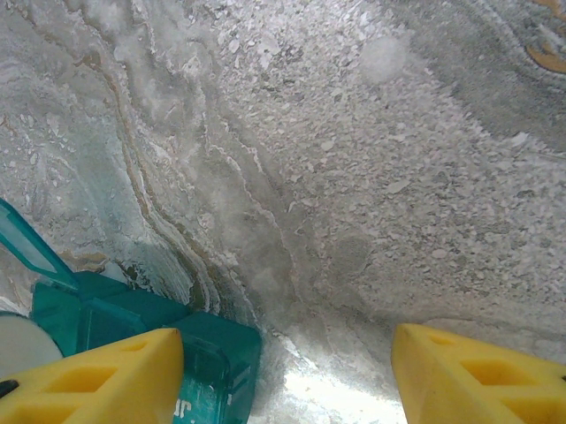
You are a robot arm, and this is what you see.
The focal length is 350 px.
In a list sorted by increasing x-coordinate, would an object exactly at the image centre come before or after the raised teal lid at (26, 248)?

After

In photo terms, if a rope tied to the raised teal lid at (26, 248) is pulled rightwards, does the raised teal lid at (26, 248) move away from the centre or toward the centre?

Toward the centre

